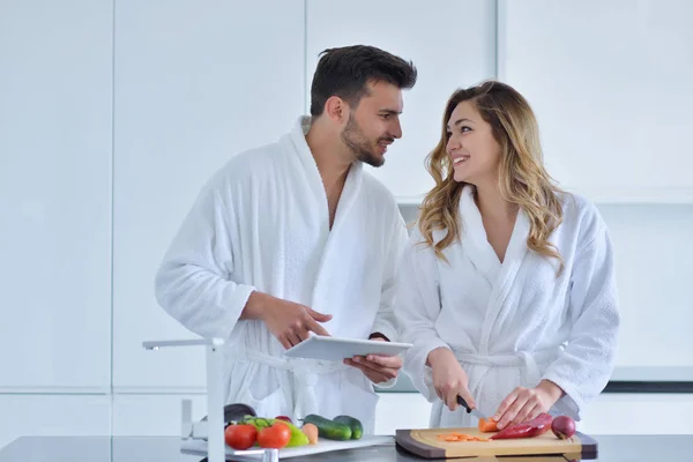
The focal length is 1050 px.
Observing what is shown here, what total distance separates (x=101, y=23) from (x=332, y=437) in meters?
2.16

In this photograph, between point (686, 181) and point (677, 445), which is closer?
point (677, 445)

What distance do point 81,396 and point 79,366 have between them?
10 cm

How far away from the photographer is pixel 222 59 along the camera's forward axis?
3699mm

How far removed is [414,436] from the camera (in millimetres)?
2096

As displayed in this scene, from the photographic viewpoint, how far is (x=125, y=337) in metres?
3.66

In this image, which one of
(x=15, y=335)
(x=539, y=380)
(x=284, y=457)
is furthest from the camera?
(x=15, y=335)

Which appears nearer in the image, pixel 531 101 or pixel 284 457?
pixel 284 457

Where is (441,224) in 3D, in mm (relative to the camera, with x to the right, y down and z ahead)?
(245, -16, 2713)

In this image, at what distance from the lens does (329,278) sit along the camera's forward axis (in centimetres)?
263

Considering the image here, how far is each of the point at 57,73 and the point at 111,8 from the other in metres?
0.30

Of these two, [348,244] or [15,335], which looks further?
[15,335]

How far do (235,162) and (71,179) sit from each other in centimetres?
118

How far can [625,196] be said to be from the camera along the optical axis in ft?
12.4

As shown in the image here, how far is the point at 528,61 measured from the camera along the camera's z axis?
375 centimetres

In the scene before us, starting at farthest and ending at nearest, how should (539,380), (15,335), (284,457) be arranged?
(15,335)
(539,380)
(284,457)

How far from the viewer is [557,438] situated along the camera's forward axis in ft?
6.84

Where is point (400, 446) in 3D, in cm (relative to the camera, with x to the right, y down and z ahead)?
(11, 43, 208)

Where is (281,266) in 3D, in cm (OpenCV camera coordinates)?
(-16, 9, 261)

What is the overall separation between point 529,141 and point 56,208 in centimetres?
178

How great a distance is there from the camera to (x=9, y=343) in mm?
3652

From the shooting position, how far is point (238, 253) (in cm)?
264

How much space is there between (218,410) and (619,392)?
2436 millimetres
